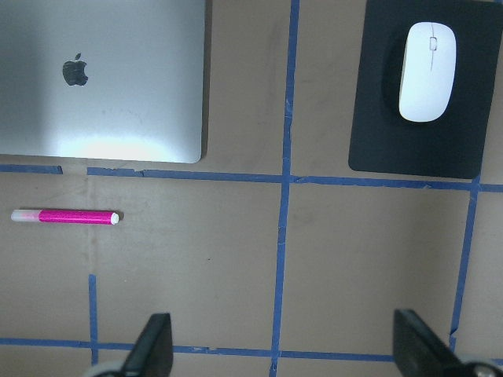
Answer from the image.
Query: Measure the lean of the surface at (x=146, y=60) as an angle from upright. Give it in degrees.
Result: 90 deg.
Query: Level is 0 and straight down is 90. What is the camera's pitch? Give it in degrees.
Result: 81 deg.
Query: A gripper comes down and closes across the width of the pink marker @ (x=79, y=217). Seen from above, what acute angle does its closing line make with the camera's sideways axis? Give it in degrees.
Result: 86 deg.
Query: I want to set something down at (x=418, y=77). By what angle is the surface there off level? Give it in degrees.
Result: 3 deg.
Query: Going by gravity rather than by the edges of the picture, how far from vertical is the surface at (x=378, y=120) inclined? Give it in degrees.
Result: 89 deg.
